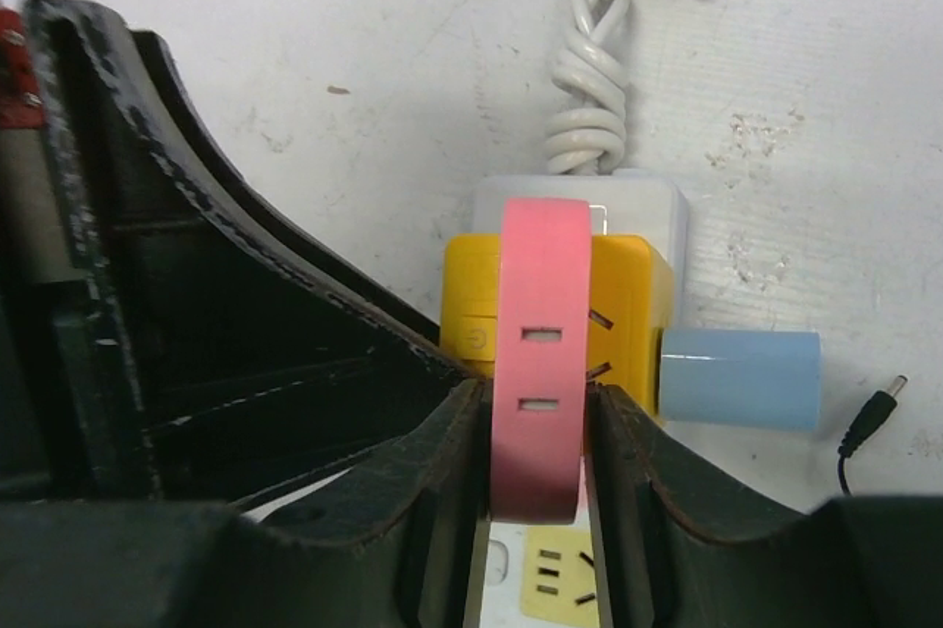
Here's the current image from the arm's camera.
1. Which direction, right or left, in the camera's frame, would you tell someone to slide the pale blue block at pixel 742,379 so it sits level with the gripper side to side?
Left
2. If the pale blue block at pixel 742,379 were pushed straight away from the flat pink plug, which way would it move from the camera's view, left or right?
Right
